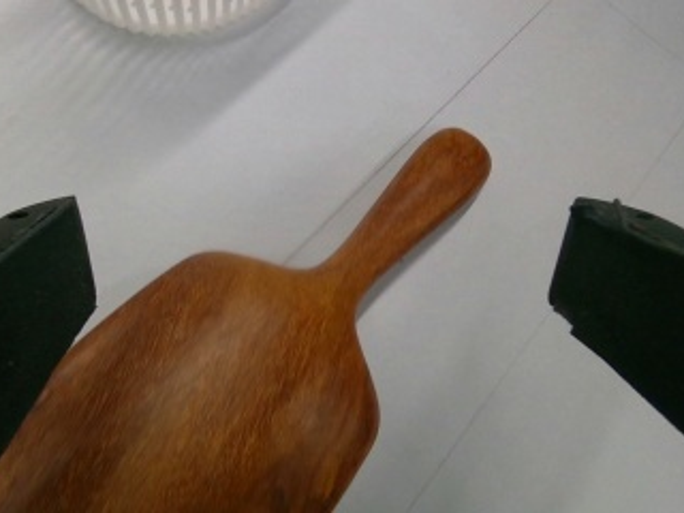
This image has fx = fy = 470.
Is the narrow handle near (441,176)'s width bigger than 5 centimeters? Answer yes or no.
No
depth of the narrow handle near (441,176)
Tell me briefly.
In camera coordinates, the narrow handle near (441,176) has a depth of 17.9 centimeters.
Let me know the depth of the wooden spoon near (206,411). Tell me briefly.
The range from the camera to the wooden spoon near (206,411) is 12.0 centimeters.
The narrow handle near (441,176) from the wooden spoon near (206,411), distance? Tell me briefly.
Going straight from the narrow handle near (441,176) to the wooden spoon near (206,411) covers 12.2 centimeters.
